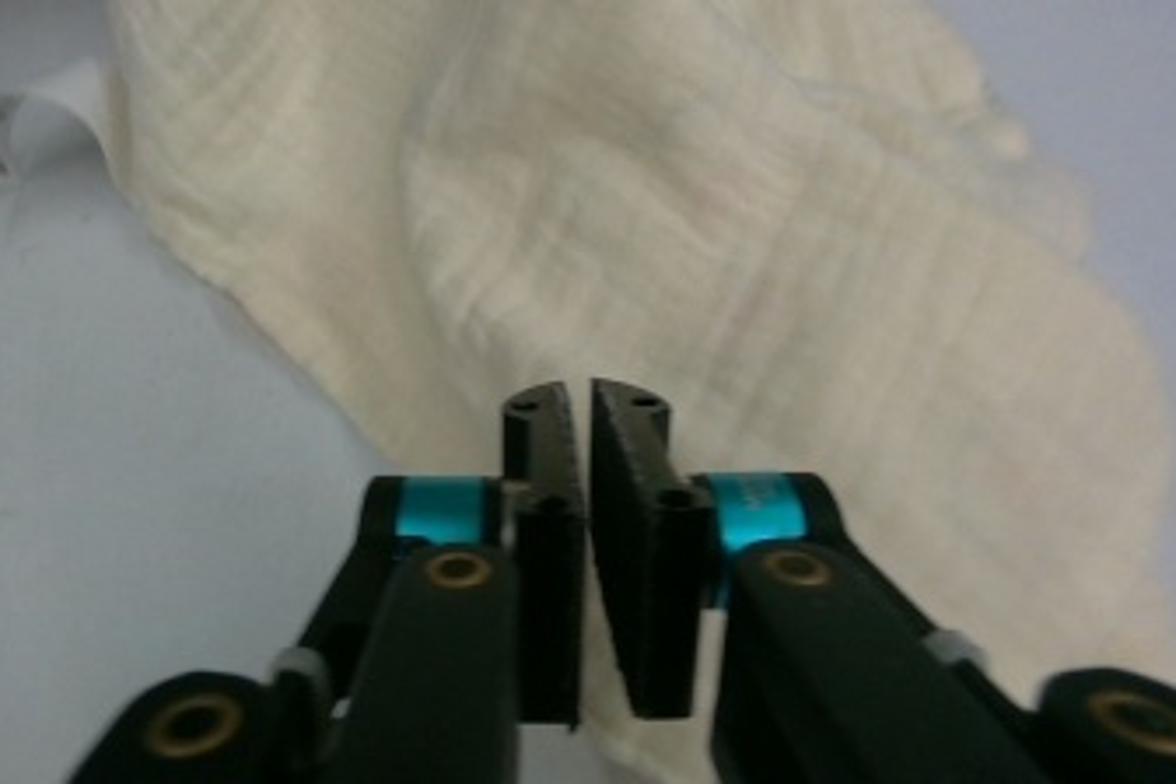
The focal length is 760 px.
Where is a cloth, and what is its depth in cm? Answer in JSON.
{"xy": [740, 260], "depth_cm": 16.2}
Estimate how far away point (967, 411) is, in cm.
15.1
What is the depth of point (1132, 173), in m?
0.174
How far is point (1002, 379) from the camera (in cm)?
15.4
